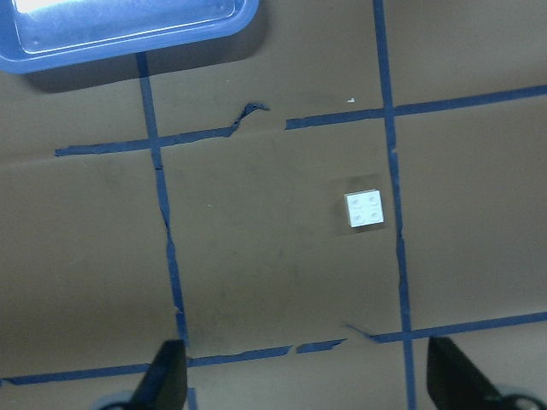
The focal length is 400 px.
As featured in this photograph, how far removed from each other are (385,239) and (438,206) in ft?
0.207

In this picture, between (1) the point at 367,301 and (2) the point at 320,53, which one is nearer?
(2) the point at 320,53

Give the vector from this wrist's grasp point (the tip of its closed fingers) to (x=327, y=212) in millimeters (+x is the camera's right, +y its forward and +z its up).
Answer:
(42, 249, 50)

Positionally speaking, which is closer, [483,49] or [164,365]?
[164,365]

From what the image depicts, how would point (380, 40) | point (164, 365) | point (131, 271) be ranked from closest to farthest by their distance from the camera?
point (164, 365), point (380, 40), point (131, 271)

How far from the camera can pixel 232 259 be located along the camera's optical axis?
0.415m

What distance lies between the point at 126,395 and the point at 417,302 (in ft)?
1.081

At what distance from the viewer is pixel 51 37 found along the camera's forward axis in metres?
0.390

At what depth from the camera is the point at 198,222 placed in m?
0.411

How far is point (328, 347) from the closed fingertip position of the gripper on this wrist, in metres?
0.285

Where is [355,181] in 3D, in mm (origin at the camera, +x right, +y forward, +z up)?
(82, 406, 24)

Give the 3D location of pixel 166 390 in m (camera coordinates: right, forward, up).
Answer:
(-0.033, 0.120, -0.056)

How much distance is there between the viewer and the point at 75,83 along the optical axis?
39.6 cm

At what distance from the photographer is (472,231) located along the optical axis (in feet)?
1.350

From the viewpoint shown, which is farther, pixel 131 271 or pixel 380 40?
pixel 131 271

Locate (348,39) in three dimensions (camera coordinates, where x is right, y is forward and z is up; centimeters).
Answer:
(7.2, 39.1, 16.3)

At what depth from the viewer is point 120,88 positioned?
0.396m

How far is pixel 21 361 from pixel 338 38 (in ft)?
1.557

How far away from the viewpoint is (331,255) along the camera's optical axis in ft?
1.360

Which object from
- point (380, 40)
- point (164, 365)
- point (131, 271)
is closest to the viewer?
point (164, 365)

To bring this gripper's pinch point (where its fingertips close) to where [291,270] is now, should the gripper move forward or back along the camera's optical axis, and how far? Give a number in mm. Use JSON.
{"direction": "forward", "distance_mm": 256}

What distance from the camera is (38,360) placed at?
42.7 cm

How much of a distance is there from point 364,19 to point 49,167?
0.350 metres

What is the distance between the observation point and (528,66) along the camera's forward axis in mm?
393

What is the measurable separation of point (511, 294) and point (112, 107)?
1.496 feet

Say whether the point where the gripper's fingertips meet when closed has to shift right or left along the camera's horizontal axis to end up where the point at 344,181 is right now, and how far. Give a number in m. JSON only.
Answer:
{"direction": "right", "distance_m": 0.058}

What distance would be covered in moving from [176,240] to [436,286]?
0.906 ft
